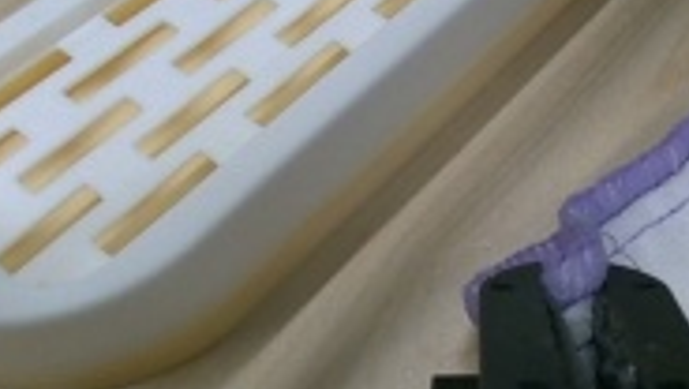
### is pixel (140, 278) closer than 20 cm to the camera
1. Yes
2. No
1

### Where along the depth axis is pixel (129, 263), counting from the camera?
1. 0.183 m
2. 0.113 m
2

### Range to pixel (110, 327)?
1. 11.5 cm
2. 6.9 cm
1

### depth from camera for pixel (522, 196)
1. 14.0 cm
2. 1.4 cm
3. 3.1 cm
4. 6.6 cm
1

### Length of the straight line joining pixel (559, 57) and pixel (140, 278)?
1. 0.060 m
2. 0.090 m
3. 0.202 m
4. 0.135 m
2

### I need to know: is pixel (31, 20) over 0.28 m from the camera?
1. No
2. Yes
1

